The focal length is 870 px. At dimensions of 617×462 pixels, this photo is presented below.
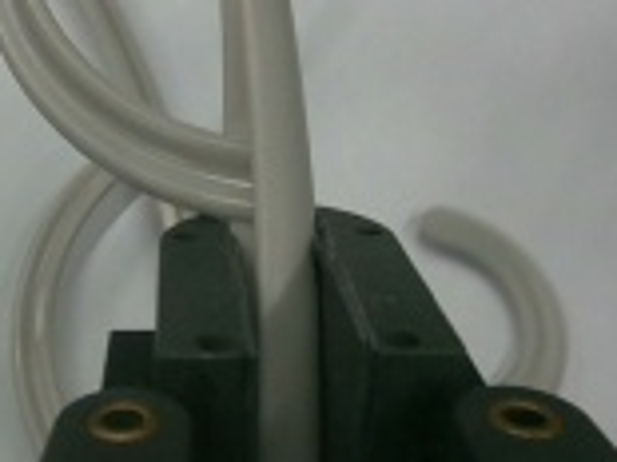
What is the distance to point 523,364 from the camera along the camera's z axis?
8.66 inches

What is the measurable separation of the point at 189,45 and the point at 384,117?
0.06 meters

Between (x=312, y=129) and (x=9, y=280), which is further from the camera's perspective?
(x=312, y=129)

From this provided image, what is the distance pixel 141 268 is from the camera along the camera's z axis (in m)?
0.22

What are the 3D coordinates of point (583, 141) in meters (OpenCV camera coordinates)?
(0.079, -0.026, 0.264)

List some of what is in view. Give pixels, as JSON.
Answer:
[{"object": "hanger", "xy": [268, 105]}]

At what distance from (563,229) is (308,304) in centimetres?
17.5

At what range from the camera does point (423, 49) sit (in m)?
0.28

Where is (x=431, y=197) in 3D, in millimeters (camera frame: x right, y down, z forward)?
(33, -10, 246)

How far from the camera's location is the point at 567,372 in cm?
22.4

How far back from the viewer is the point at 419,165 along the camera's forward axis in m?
0.25

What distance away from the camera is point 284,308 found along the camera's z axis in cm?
8.5

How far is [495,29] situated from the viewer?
11.17 inches

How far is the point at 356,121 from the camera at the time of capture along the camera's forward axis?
0.841 feet

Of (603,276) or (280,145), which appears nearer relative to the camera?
(280,145)

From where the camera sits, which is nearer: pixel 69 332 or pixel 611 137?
pixel 69 332

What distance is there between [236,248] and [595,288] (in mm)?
170

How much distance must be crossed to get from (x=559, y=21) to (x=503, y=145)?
2.24 inches
